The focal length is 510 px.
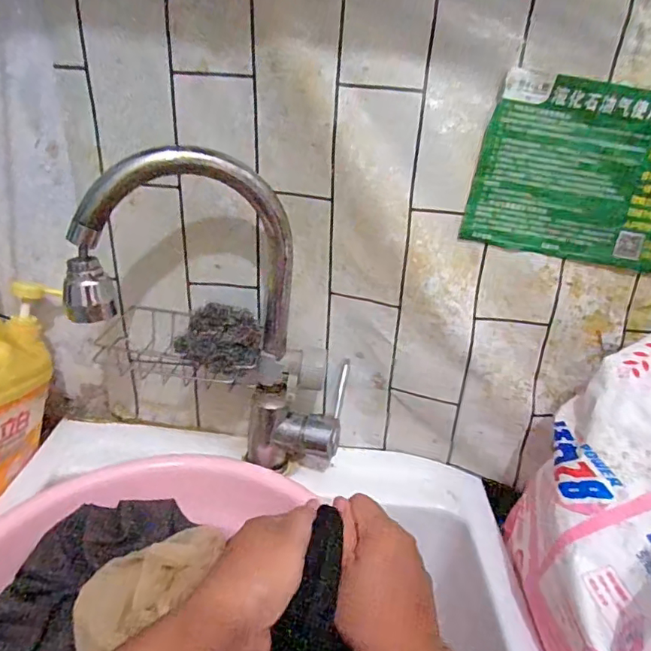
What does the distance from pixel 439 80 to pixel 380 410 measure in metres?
0.337

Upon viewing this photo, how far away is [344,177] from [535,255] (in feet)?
0.631

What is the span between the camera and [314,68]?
43.5 centimetres

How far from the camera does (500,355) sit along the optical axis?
1.654 feet

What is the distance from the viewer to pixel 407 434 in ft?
1.896

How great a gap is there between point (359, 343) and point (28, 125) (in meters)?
0.387

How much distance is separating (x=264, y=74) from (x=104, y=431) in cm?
40.5

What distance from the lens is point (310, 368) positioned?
1.625 feet

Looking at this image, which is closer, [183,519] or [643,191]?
[643,191]

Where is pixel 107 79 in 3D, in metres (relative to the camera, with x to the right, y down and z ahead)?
(-0.196, -0.221, 0.453)

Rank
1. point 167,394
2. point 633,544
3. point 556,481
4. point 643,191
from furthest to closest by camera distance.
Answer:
point 167,394 → point 643,191 → point 556,481 → point 633,544

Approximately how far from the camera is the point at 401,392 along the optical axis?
552mm

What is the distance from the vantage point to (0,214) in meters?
0.520

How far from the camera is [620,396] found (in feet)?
1.327

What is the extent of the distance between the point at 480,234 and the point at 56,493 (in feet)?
1.487

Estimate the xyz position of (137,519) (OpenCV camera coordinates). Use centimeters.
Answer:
(-18.5, 19.2, 49.9)

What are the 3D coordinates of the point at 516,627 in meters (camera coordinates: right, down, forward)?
(0.158, 0.250, 0.419)

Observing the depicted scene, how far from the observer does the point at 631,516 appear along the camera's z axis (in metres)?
0.361

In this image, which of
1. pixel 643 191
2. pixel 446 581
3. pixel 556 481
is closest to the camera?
pixel 556 481

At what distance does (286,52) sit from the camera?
0.432 m

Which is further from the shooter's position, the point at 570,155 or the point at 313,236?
the point at 313,236

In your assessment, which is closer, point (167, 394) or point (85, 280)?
point (85, 280)

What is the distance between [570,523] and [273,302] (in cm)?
30.6
